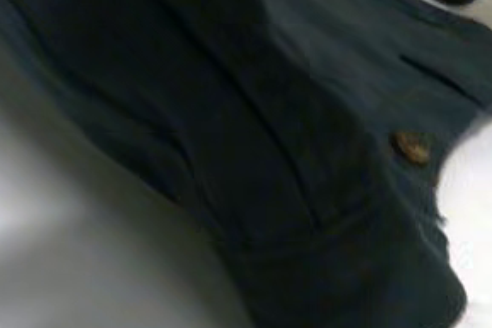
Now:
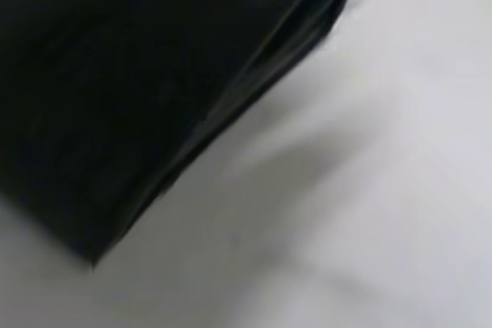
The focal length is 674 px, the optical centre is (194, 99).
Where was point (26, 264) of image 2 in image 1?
out of view
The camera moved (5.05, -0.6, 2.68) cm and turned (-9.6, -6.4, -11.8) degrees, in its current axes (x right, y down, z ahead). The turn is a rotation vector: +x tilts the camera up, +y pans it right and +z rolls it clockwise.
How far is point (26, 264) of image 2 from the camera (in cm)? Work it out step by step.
Match in image 1: out of view, so can't triangulate
Depth ~ 15.3 cm
